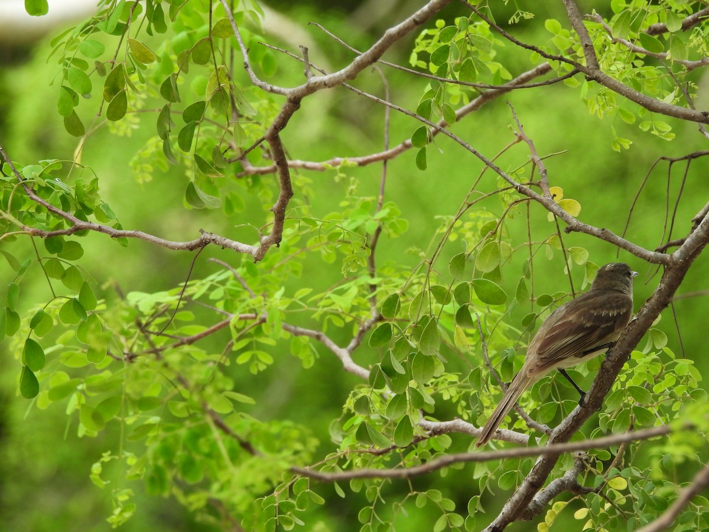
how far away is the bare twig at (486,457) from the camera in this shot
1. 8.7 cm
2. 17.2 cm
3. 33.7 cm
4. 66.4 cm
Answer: 4. 66.4 cm
